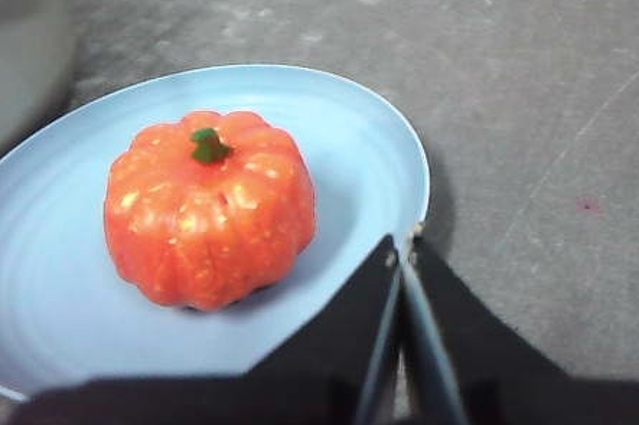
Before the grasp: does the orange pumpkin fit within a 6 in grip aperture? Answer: yes
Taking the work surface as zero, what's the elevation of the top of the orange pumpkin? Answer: It reaches 2.6 in.
